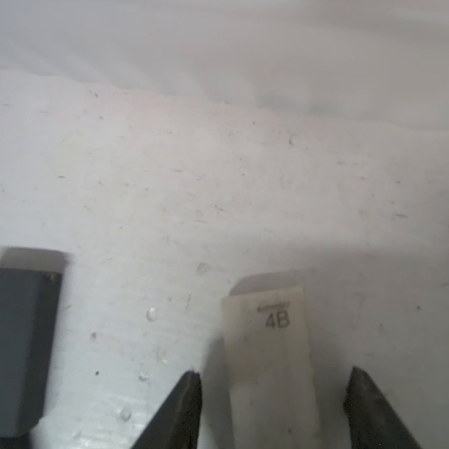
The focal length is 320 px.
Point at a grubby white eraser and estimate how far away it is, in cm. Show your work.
Location: (264, 320)
Endpoints: (229, 385), (312, 376)
Size in the image = √((312 - 229)² + (385 - 376)²) = 83 px
Actual size ≈ 2.4 cm
Distance = focal length × actual size / size in the image = 320 × 2.4 / 83 = 9.3 cm
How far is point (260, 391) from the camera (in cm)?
9.2
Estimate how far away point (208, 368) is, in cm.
10.3
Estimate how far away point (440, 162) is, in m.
0.108
